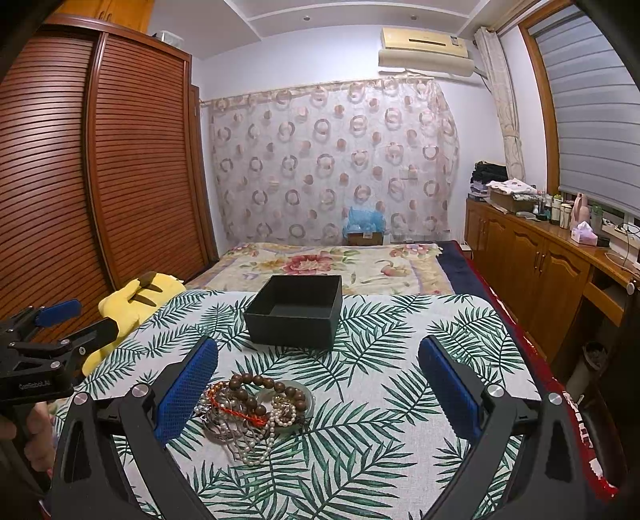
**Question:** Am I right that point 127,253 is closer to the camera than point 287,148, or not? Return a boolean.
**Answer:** true

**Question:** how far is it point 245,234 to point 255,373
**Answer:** roughly 222.8 centimeters

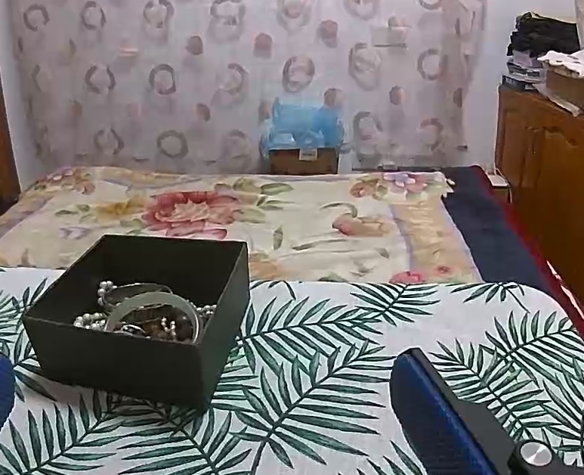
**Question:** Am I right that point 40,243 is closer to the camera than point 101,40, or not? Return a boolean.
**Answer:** true

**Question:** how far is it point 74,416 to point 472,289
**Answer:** roughly 33.3 centimeters

